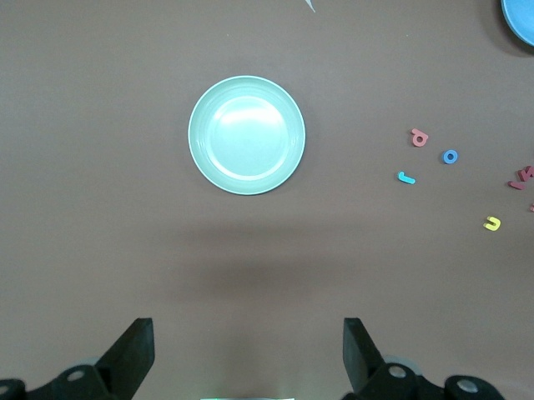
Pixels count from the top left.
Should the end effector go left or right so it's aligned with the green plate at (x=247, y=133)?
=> Left.
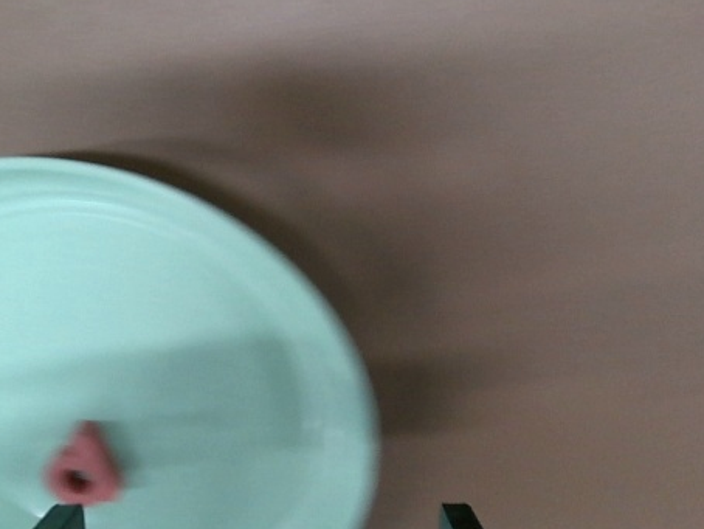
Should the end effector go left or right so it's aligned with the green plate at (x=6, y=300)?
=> Left.
